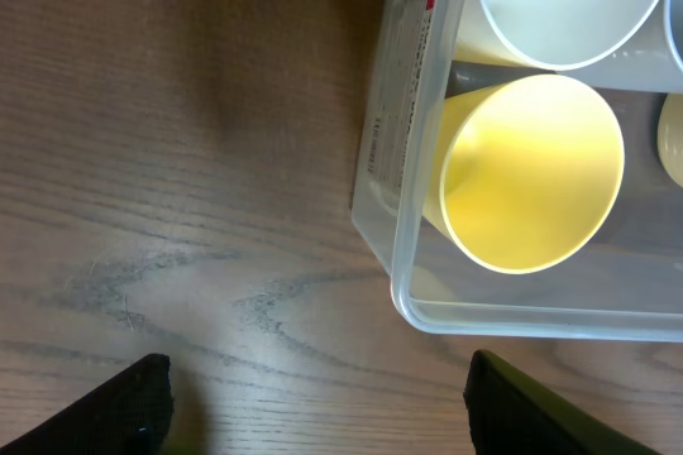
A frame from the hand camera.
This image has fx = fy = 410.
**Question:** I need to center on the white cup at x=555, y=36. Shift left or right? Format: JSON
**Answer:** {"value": "right"}

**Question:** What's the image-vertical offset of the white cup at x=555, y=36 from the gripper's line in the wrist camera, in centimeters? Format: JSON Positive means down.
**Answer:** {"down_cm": -7.0}

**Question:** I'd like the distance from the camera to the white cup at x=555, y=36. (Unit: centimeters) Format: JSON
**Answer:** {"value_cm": 14.5}

